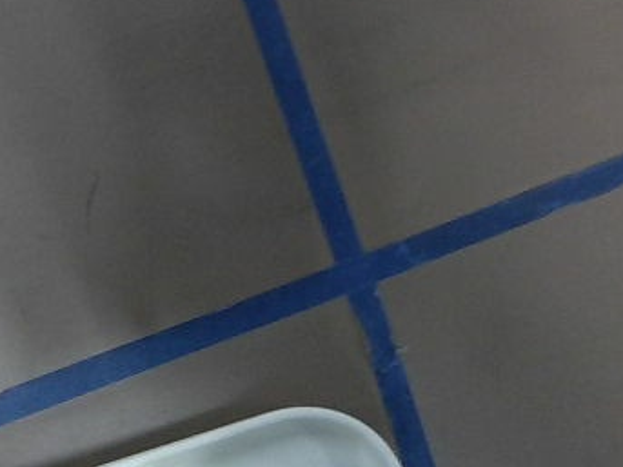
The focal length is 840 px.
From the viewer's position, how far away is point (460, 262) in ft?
0.916

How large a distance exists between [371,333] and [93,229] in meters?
0.094

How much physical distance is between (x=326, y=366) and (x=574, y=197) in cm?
10.1

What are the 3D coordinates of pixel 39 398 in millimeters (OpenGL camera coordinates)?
(-84, -51, -253)

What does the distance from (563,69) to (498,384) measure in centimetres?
10.6

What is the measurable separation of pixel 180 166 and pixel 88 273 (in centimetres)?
4.4

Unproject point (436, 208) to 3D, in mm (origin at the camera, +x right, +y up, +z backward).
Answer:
(41, 8, -277)

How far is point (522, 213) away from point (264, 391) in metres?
0.103

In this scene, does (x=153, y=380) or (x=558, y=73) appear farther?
(x=558, y=73)

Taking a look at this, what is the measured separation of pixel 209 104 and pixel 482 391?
0.425ft

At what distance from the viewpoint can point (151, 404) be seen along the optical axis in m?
0.260

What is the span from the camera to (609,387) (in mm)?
291

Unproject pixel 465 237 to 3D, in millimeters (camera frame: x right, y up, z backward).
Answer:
(50, -1, -279)

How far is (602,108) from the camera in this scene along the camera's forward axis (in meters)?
0.288

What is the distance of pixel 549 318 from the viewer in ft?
0.938

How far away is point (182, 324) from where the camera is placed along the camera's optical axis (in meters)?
0.261

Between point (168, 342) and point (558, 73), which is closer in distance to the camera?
point (168, 342)

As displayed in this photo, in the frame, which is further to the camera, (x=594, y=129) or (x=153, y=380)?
(x=594, y=129)

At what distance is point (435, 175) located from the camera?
27.7cm

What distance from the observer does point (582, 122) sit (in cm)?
28.6

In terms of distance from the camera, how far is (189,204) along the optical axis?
26.1 centimetres
